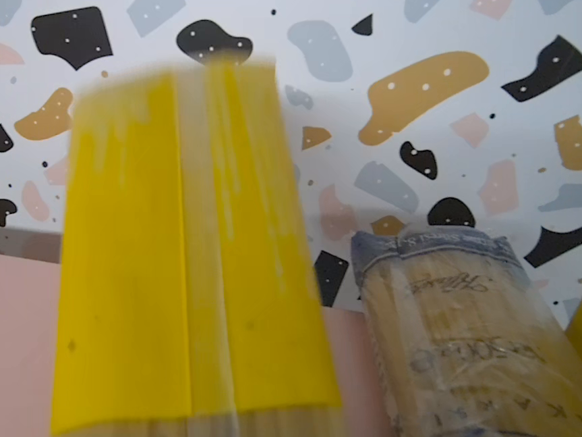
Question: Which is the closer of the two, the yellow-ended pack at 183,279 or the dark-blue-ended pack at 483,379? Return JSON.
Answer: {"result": "yellow-ended pack"}

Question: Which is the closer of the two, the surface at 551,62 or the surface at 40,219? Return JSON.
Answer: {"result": "surface at 551,62"}

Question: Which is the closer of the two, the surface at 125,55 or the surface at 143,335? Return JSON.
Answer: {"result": "surface at 143,335"}

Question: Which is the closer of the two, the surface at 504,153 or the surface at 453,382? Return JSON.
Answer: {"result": "surface at 453,382"}

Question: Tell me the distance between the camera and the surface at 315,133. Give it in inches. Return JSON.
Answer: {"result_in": 12.7}

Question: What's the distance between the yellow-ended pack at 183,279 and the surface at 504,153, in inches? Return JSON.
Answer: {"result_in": 10.5}

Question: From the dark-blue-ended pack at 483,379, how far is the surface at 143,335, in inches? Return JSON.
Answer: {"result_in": 4.6}

